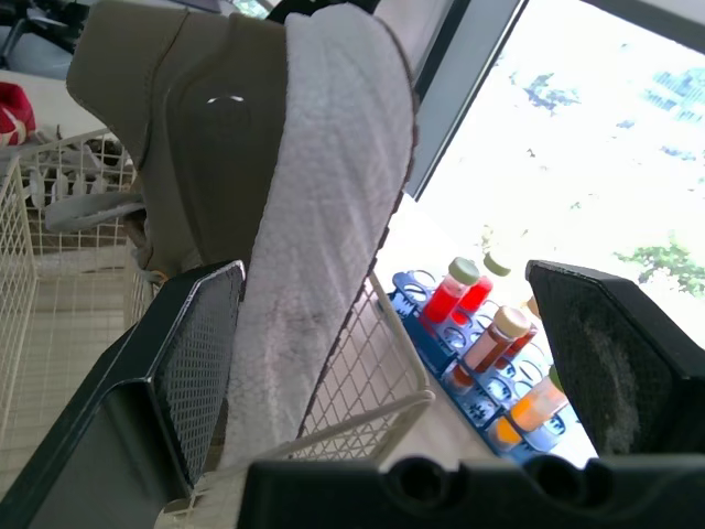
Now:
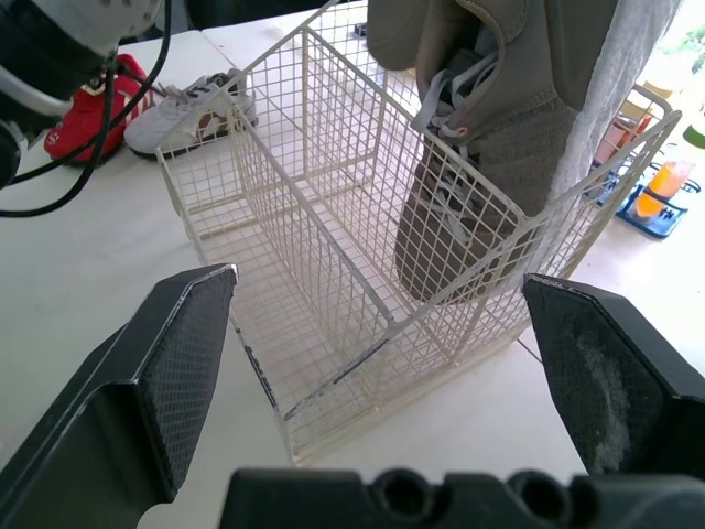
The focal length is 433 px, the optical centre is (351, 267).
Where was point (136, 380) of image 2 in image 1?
on the gripper
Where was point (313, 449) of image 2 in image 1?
out of view
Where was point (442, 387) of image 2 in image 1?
out of view
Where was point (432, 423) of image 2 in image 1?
out of view
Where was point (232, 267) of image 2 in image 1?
moved
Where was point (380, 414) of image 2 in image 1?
out of view
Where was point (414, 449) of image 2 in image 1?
out of view
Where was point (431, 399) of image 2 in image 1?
out of view
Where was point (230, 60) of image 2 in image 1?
hidden
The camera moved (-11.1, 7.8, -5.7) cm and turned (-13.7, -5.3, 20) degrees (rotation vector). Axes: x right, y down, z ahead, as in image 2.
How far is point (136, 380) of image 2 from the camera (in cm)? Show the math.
In image 1: it moves with the camera, so can't triangulate
Estimated depth ≈ 5.8 cm
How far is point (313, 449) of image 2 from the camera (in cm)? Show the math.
In image 1: out of view, so can't triangulate
Estimated depth ≈ 30.4 cm
